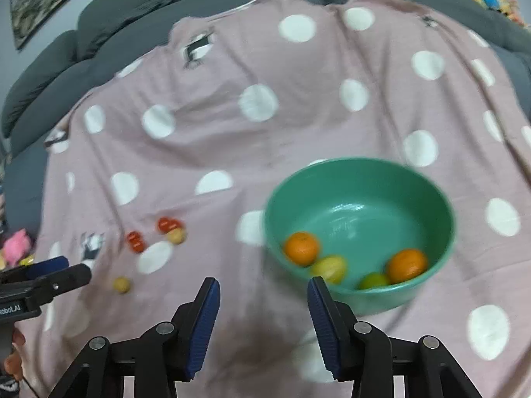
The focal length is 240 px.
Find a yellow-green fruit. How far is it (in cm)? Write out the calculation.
Position in the image: (330, 267)
Opposite edges: (316, 261), (345, 274)
Apparent size = √((345 - 316)² + (274 - 261)²) = 32 px
Real size ≈ 3.3 cm
Distance = focal length × real size / apparent size = 240 × 3.3 / 32 = 24.8 cm
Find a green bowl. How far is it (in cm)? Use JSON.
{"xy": [367, 209], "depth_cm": 31.6}
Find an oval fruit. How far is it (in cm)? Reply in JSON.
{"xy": [407, 263], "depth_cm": 20.4}
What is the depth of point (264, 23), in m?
0.345
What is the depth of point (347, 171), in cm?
30.7
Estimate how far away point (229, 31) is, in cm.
35.7
